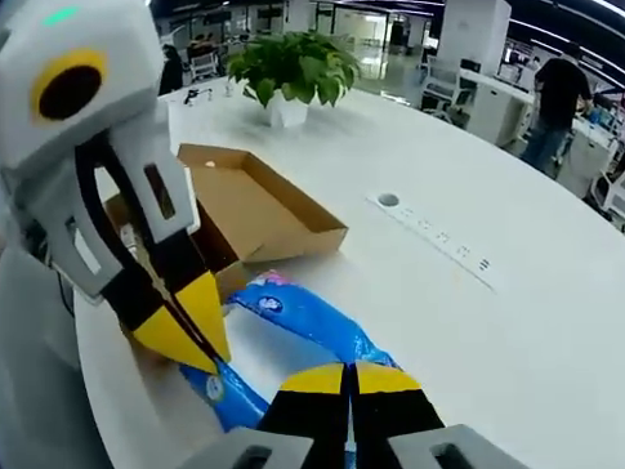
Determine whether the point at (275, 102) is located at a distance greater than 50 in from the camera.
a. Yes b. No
b

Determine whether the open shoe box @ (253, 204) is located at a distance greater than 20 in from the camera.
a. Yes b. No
b

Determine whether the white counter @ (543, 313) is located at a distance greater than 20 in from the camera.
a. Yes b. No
b

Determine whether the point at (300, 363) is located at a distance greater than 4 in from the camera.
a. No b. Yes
b

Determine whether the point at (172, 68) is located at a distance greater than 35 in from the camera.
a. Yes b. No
a

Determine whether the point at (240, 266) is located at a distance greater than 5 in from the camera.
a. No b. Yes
b

